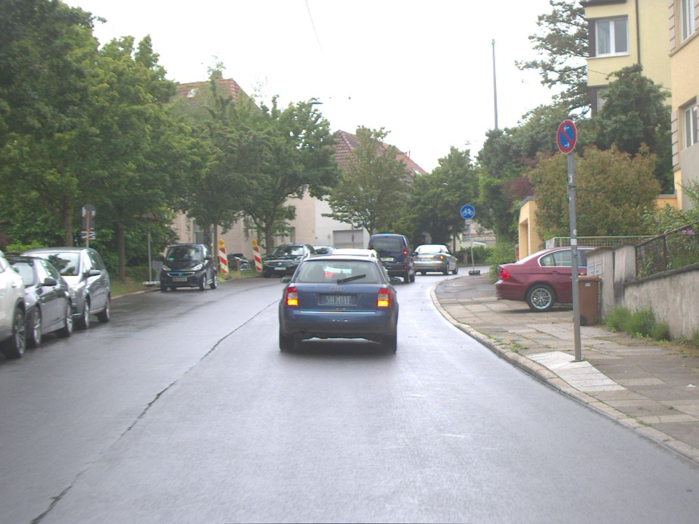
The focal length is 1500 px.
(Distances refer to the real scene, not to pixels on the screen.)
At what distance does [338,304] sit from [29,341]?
447cm

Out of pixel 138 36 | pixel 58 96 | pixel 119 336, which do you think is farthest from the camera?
pixel 138 36

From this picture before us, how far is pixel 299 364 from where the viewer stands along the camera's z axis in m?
19.6

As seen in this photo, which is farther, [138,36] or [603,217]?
[138,36]

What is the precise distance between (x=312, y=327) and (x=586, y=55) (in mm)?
60214

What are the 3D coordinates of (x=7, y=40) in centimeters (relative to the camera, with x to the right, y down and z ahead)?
(-519, -333, 2262)

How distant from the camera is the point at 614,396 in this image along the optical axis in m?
15.6

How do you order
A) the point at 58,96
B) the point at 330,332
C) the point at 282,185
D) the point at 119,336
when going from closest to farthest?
the point at 330,332 < the point at 119,336 < the point at 58,96 < the point at 282,185

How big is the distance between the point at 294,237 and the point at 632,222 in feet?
141

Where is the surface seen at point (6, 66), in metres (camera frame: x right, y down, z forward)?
(-5.19, -2.95, 22.58)

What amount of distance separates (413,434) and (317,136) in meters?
62.2

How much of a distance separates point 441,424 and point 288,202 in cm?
6011

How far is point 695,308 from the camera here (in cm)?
2110

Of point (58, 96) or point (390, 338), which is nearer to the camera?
point (390, 338)

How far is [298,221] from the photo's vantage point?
77.6m

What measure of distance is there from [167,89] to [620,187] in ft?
58.1

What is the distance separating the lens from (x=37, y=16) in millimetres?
22815

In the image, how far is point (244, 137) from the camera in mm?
62334

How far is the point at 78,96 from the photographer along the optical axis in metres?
29.6

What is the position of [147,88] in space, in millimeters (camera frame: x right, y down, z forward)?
(-5751, -4920, 42612)

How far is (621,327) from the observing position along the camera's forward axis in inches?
984

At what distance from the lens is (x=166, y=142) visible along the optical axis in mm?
49871
